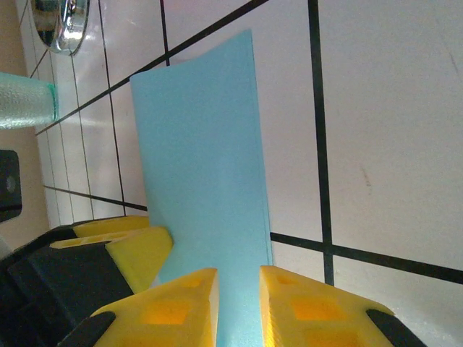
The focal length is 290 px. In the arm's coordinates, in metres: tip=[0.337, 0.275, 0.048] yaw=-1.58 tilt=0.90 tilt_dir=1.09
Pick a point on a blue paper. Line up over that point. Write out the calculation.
Blue paper: at (198, 126)
Going straight down, the gripper lands at: (303, 253)
Offset right in the picture: about -0.066 m
Offset up in the picture: about 0.056 m
Picture right, in the arm's axes = (cos(yaw), sin(yaw)) = (cos(-1.58), sin(-1.58)) = (-0.009, -1.000)
Picture up, in the arm's axes = (-sin(yaw), cos(yaw)) = (1.000, -0.009)
Move = offset right * picture right + offset up * picture up = -0.066 * (-0.009, -1.000) + 0.056 * (1.000, -0.009) = (0.057, 0.065) m
Goal = tip + move = (0.337, 0.275) + (0.057, 0.065) = (0.394, 0.340) m
Length of the move = sqrt(0.057^2 + 0.065^2) = 0.086 m
Lined up already (within 0.02 m)? 0.086 >= 0.02, so no
